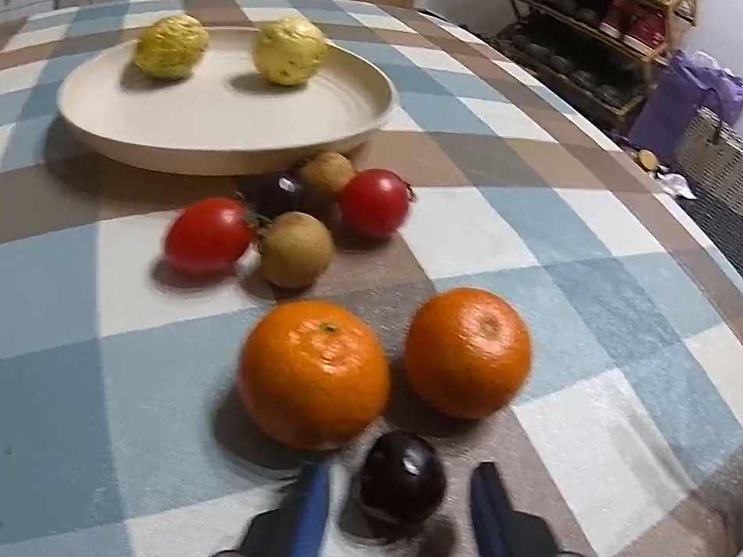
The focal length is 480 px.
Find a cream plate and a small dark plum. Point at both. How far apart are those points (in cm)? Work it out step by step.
Cream plate: pixel (226, 132), depth ~ 24.4 cm
Small dark plum: pixel (400, 489), depth ~ 12.5 cm
Difference across the image ~ 19.2 cm
Depth difference = 24.4 - 12.5 = 11.9 cm
Straight-line distance = sqrt(difference across the image**2 + depth difference**2) = sqrt(19.2**2 + 11.9**2) = 22.6 cm
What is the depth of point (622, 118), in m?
1.477
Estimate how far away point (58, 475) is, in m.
0.119
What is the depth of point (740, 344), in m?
0.263
